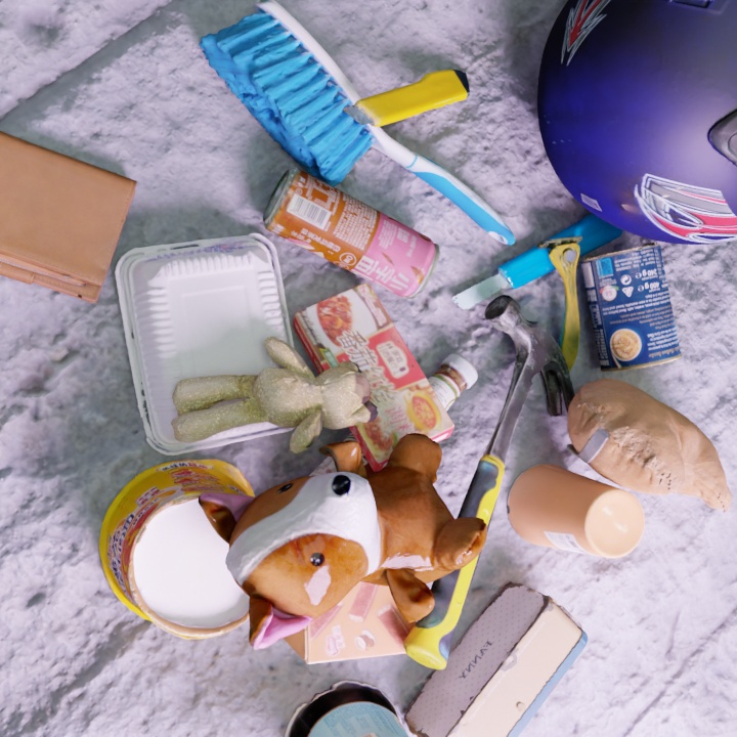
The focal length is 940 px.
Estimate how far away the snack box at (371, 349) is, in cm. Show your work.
Opposite edges: (351, 288), (439, 442)
Actual size parallel to the image plane ≈ 15.0 cm
Size in the image = √((439 − 351)² + (442 − 288)²) = 177 px
Depth = focal length × actual size / size in the image = 940 × 15.0 / 177 = 79.7 cm
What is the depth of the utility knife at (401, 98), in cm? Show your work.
Opposite edges: (353, 117), (468, 80)
Actual size parallel to the image plane ≈ 10.5 cm
Size in the image = √((468 − 353)² + (117 − 80)²) = 121 px
Depth = focal length × actual size / size in the image = 940 × 10.5 / 121 = 81.6 cm
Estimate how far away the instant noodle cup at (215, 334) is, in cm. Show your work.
Opposite edges: (188, 241), (228, 445)
Actual size parallel to the image plane ≈ 16.9 cm
Size in the image = √((228 − 188)² + (445 − 241)²) = 208 px
Depth = focal length × actual size / size in the image = 940 × 16.9 / 208 = 76.4 cm
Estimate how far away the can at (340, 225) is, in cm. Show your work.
Opposite edges: (272, 194), (429, 274)
Actual size parallel to the image plane ≈ 15.1 cm
Size in the image = √((429 − 272)² + (274 − 194)²) = 176 px
Depth = focal length × actual size / size in the image = 940 × 15.1 / 176 = 80.6 cm
